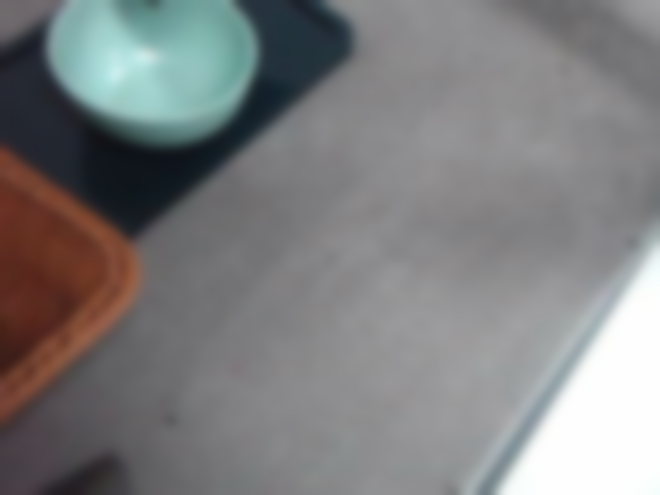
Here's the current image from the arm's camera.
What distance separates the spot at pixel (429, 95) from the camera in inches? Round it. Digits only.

24

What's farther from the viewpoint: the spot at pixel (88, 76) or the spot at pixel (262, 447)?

spot at pixel (88, 76)

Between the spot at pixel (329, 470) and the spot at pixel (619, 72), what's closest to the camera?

spot at pixel (329, 470)

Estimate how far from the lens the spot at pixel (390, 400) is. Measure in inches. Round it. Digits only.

18

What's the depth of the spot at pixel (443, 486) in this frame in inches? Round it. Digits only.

17

